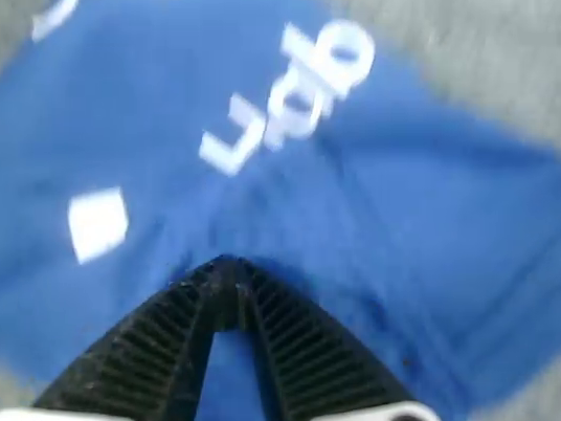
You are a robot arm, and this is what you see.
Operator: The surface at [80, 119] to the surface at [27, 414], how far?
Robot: 90 millimetres
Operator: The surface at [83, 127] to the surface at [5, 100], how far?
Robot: 25 millimetres
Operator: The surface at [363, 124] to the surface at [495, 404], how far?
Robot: 120 millimetres
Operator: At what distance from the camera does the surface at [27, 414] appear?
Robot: 75 millimetres
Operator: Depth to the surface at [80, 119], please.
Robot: 139 millimetres
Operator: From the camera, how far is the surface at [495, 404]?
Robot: 183 millimetres
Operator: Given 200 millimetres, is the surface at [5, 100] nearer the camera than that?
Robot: Yes
